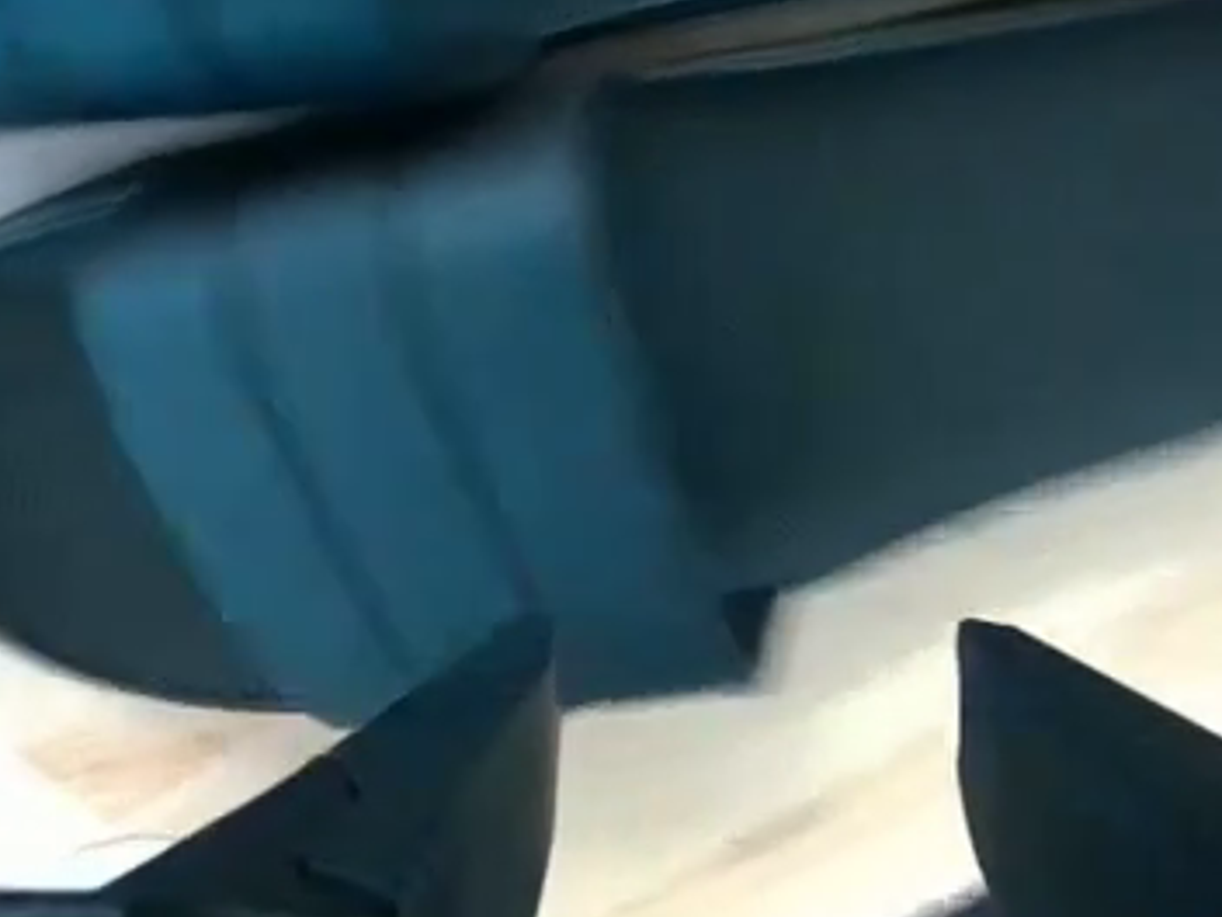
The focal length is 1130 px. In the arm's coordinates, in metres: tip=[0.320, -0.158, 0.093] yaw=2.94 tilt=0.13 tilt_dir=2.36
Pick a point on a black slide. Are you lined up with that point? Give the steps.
Black slide: pixel (571, 359)
Where the gripper would land: (697, 435)
Error right in the image ≈ -0.019 m
Error up in the image ≈ 0.018 m
Image right, in the arm's axes = (cos(yaw), sin(yaw)) = (cos(2.94), sin(2.94)) = (-0.980, 0.200)
Image up, in the arm's axes = (-sin(yaw), cos(yaw)) = (-0.200, -0.980)
Move = error right × image right + error up × image up = -0.019 × (-0.980, 0.200) + 0.018 × (-0.200, -0.980) = (0.015, -0.021) m
New position = tip + move = (0.320, -0.158) + (0.015, -0.021) = (0.335, -0.179) m
Distance to move = √(0.015² + (-0.021)²) = 0.026 m
Lined up (within 0.02 m)? 0.026 ≥ 0.02, so no
